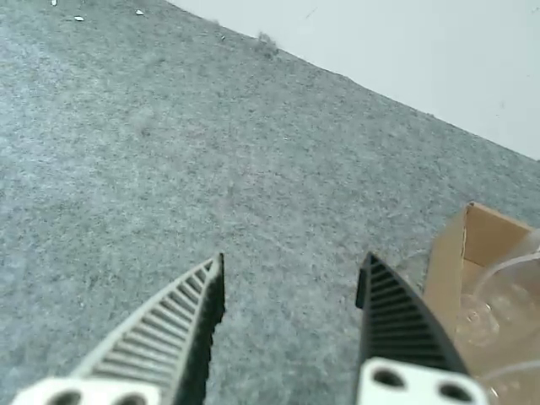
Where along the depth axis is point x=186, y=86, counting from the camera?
approx. 32.4 centimetres

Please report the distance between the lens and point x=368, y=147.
approx. 34.0 centimetres

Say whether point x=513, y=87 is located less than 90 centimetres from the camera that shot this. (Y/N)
Y

